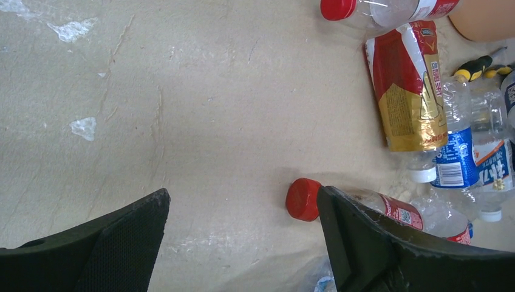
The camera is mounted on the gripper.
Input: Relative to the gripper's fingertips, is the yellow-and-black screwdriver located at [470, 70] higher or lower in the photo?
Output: higher
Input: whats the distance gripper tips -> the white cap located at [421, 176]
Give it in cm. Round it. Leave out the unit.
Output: 26
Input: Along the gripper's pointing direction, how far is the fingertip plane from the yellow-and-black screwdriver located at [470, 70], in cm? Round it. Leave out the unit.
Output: 27
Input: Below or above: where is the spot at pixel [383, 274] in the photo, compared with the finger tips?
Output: below
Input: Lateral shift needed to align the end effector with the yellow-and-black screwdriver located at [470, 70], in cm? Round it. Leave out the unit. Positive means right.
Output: +33
